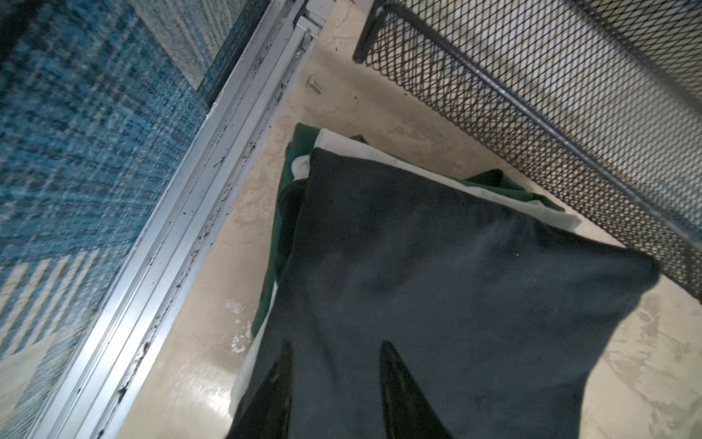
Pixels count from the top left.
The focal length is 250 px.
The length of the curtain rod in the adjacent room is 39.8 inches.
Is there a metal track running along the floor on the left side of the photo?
Yes, there is.

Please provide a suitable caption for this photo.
A gripper is positioned above a stack of fabric items on a floor.

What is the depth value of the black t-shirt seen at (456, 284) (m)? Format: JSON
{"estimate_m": 0.151}

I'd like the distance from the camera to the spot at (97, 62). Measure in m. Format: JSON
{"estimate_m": 0.119}

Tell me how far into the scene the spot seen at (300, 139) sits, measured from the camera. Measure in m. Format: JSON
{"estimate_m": 0.189}

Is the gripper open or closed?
The gripper is open.

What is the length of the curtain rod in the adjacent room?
The curtain rod in the adjacent room is 39.8 inches long.

